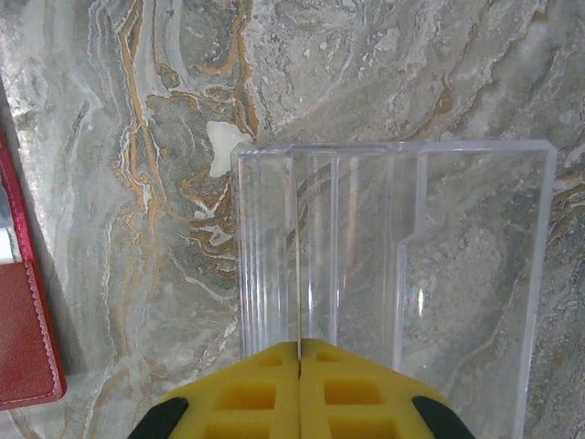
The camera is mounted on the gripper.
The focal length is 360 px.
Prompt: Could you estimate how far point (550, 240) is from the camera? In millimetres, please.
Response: 164

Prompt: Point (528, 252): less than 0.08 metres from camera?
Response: No

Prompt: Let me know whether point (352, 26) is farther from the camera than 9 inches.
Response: No

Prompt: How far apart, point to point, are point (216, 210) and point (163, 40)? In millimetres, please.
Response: 66

